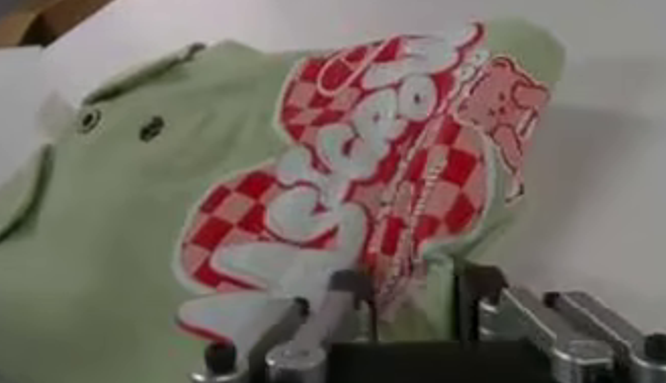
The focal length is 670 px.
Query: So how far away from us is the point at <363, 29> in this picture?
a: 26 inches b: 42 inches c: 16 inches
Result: c
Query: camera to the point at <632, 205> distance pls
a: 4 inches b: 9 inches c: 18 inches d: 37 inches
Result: b
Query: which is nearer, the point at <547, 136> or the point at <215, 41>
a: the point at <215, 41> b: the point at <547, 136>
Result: b
